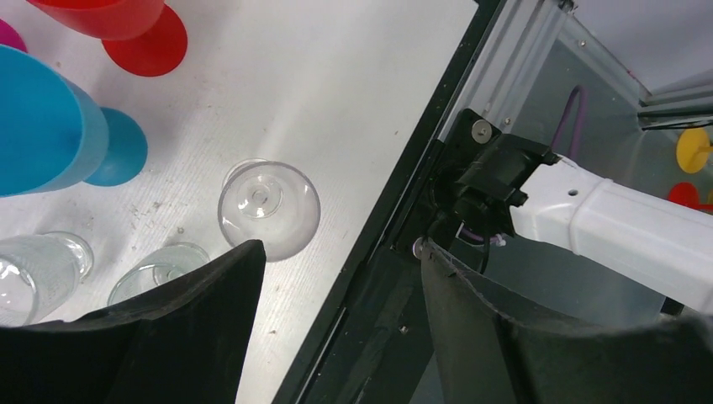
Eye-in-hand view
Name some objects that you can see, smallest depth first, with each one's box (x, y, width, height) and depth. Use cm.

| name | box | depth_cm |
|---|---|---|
| blue plastic goblet | [0, 45, 147, 152] | 24.3 |
| clear drinking glass | [0, 232, 93, 95] | 25.2 |
| clear drinking glass | [108, 243, 101, 63] | 27.4 |
| red plastic goblet | [28, 0, 159, 77] | 33.9 |
| yellow plastic object | [676, 128, 37, 45] | 58.1 |

